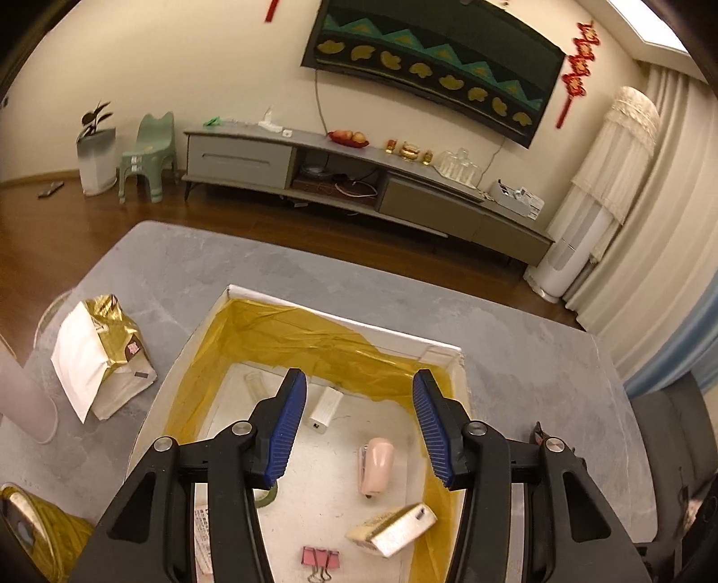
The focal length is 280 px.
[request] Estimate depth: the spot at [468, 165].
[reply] 1.35 m
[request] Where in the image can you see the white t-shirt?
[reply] white t-shirt not visible
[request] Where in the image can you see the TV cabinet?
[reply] [359, 179]
